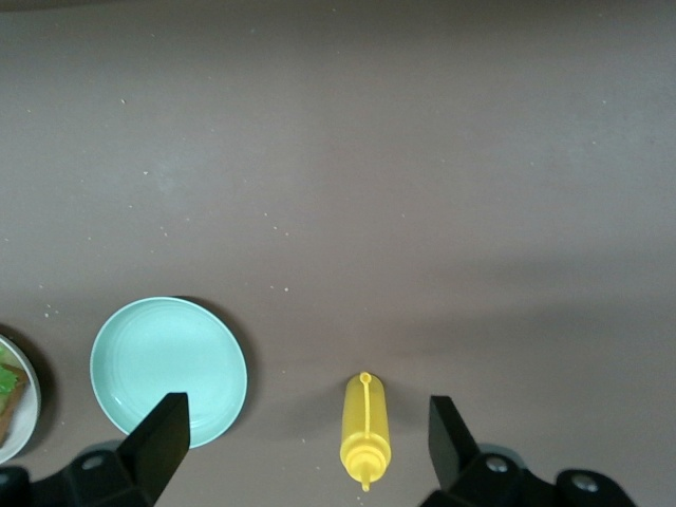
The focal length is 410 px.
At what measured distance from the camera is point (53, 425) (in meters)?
0.548

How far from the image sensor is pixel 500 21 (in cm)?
45.7

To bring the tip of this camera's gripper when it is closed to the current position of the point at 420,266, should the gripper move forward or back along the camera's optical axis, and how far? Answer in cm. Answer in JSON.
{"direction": "forward", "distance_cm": 33.1}

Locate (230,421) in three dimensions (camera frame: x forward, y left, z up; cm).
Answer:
(50.6, 13.7, -20.8)

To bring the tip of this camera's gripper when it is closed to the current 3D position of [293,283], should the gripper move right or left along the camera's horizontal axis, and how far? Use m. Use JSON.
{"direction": "left", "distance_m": 0.048}

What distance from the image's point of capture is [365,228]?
49.3 centimetres

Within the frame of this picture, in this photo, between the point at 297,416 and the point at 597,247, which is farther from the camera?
the point at 297,416

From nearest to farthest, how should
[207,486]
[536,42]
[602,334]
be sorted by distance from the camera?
[536,42]
[602,334]
[207,486]

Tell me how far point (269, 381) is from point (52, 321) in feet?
0.972

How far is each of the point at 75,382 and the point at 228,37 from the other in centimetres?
48.3

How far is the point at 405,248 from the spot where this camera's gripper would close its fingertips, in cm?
34.8

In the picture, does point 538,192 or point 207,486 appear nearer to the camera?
point 538,192

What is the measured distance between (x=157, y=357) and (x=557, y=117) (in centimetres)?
56.6

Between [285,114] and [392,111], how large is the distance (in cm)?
12.5

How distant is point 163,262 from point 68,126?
0.202m

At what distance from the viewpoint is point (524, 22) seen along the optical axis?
1.495 ft

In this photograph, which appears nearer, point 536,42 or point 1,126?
point 536,42

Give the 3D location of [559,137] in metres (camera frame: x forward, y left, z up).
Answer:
(0.469, -0.252, 0.136)

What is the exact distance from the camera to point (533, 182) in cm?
47.6

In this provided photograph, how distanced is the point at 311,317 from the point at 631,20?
49.7 cm

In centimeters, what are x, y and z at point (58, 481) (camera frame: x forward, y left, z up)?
(10.3, 7.2, -5.7)

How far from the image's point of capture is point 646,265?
18.93 inches

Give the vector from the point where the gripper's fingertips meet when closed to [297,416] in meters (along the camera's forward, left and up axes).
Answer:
(0.365, 0.046, -0.150)

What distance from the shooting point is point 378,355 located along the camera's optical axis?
1.680 feet

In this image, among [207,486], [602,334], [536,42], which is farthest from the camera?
[207,486]

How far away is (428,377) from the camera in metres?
0.512

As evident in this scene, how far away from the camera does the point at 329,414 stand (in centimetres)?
52.6
